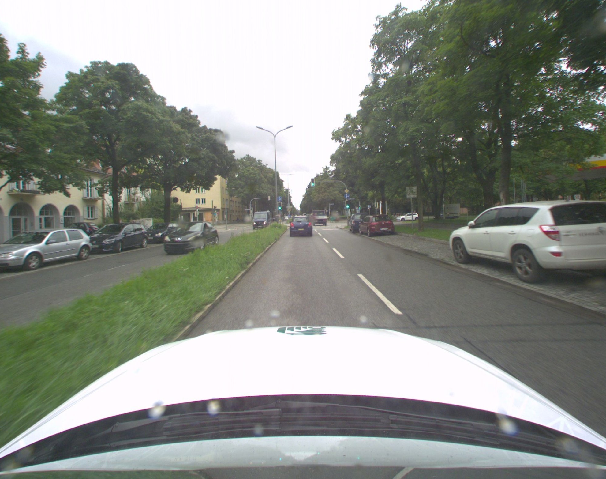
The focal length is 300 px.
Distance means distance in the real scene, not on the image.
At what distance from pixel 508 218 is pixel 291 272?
17.6 feet

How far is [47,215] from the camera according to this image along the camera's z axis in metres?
27.2

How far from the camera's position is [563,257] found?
19.0 ft

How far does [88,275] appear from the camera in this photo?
9.08 metres

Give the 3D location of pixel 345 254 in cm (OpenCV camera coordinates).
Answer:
(164, 53, 1166)

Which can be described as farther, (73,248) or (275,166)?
(275,166)

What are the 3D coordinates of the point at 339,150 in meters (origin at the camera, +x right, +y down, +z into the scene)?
(3.02, -7.37, 24.33)

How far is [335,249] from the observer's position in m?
13.1

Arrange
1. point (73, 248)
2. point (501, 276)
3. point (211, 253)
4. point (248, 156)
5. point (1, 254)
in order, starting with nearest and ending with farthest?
point (501, 276) < point (211, 253) < point (1, 254) < point (73, 248) < point (248, 156)

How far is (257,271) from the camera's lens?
821 centimetres

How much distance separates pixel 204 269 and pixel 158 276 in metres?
0.99

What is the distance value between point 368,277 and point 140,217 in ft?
119

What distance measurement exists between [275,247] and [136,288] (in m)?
9.43

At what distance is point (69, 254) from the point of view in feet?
40.8

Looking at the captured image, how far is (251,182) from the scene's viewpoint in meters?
72.8

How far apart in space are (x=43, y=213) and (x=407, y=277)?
125 ft

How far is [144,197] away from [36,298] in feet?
138

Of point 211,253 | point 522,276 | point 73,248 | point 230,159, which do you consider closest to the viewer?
point 522,276

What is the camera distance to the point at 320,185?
71004 mm

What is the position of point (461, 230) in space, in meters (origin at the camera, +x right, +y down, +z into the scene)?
(4.67, -0.27, 8.84)

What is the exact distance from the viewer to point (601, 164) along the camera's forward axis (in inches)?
881

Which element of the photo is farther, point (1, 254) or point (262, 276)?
point (1, 254)

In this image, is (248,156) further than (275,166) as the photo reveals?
Yes
